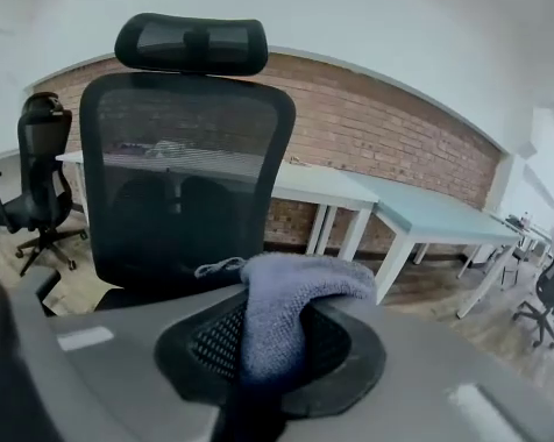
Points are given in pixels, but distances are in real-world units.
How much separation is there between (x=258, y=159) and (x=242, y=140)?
0.190 ft

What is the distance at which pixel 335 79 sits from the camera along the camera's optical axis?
87.6 centimetres

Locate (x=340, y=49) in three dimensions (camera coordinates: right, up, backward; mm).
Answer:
(368, 967, -696)

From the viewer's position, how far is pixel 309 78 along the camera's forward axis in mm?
877

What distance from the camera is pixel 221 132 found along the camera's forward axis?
34.3 cm

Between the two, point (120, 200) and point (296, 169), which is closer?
point (120, 200)

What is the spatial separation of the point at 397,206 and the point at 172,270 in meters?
0.758

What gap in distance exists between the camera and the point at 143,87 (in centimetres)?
26.7

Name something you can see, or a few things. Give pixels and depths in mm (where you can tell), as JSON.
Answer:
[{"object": "brick wall", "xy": [390, 148], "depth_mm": 1077}, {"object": "cloth", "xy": [290, 294]}]

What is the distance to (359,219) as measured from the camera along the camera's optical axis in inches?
26.73

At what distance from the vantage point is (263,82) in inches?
34.95

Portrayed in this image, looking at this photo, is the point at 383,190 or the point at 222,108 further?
the point at 383,190

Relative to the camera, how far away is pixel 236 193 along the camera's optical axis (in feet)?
1.271

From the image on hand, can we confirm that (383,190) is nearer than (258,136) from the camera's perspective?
No

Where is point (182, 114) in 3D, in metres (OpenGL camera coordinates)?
(-0.207, 0.226, -0.310)

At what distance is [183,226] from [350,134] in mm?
1142

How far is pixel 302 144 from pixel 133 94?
3.193 ft

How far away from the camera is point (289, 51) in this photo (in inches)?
29.08
